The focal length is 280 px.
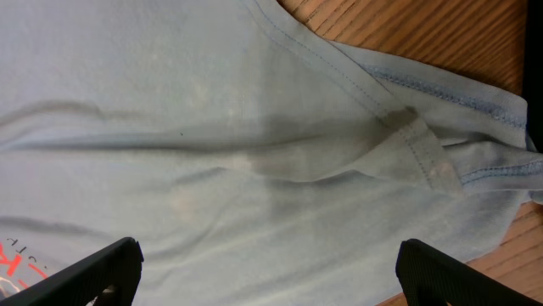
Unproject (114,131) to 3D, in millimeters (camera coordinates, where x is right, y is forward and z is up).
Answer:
(-125, 221, 17)

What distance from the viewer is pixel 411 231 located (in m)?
0.19

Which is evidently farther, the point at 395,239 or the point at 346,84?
the point at 395,239

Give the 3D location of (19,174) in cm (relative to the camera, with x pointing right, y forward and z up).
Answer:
(-24.8, 27.0, -2.3)

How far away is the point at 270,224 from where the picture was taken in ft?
0.71

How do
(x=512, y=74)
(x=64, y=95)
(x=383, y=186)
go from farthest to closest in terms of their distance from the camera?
(x=64, y=95) > (x=383, y=186) > (x=512, y=74)

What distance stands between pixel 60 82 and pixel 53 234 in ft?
0.57

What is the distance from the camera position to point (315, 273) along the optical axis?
0.22 meters

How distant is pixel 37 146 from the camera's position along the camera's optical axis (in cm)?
24.8

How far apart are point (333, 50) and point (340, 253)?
14.8 cm

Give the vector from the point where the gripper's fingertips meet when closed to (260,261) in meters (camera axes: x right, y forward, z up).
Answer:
(-0.007, 0.140, -0.058)

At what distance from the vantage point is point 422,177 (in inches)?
6.62

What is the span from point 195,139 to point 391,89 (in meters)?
0.14

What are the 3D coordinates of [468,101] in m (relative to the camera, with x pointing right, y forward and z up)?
(0.111, 0.152, 0.028)

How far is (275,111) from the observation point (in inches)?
7.18

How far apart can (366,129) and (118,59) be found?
17.9 cm

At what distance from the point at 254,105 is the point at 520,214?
0.18 meters

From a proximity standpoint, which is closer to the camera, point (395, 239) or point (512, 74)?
point (512, 74)

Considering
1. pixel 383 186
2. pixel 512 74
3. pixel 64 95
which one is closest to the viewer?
pixel 512 74

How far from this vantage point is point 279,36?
0.17m

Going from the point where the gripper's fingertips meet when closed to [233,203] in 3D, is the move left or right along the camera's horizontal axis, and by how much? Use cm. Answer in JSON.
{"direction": "left", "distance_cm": 2.8}

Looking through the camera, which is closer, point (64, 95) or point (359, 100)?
point (359, 100)

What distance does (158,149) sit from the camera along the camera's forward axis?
0.708 feet

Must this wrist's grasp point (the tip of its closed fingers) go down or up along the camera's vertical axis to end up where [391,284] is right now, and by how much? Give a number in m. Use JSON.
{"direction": "down", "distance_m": 0.067}

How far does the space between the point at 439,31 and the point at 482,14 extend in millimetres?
19

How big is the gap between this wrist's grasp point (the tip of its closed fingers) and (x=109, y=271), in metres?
0.05

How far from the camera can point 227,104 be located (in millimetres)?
189
